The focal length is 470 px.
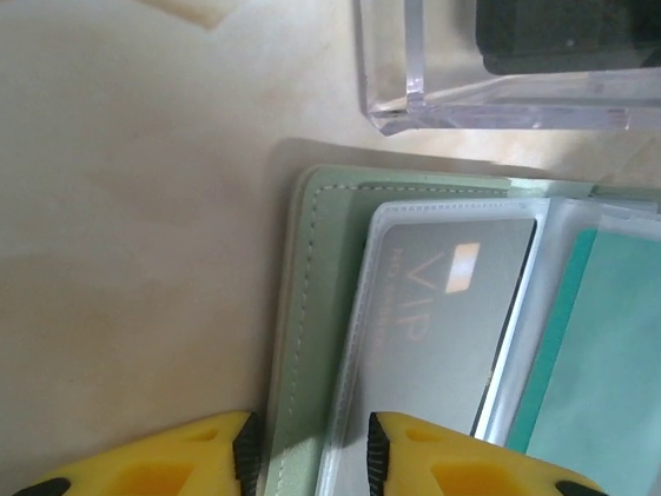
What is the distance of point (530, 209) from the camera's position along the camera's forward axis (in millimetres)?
117

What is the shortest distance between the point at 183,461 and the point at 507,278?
0.088m

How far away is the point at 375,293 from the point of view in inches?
3.58

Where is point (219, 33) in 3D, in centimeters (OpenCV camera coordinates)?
(-1.6, -3.0, 6.6)

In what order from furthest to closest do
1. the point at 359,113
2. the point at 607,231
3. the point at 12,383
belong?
the point at 607,231 > the point at 359,113 > the point at 12,383

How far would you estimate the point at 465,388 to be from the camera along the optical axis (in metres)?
0.124

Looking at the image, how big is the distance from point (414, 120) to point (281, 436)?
0.214ft

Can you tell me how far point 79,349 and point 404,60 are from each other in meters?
0.074

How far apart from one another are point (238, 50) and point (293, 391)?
60mm

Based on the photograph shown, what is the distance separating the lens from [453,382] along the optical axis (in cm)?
11.9

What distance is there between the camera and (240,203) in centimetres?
7.5

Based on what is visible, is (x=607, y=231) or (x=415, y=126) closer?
(x=415, y=126)

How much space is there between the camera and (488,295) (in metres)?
0.117

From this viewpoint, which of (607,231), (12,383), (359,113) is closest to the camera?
(12,383)

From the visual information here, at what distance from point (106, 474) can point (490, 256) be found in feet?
0.297

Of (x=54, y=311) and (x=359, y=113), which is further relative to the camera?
(x=359, y=113)

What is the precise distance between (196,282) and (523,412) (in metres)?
0.104

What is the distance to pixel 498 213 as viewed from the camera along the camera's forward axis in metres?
0.109

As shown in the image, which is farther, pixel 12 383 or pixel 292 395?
pixel 292 395

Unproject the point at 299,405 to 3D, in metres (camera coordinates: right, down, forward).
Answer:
(-0.006, 0.031, 0.090)

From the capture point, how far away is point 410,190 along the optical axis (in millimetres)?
92

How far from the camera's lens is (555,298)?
0.409 ft

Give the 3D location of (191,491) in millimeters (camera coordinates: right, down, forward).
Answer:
(-18, 32, 59)
